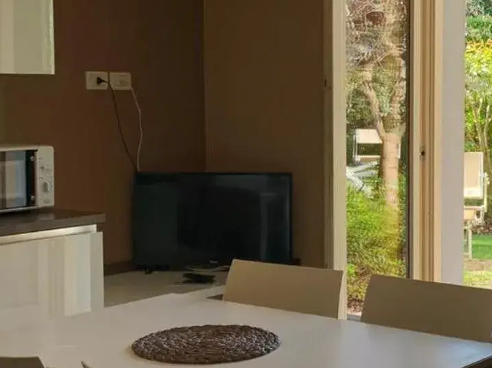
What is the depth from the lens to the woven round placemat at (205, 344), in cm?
251.4
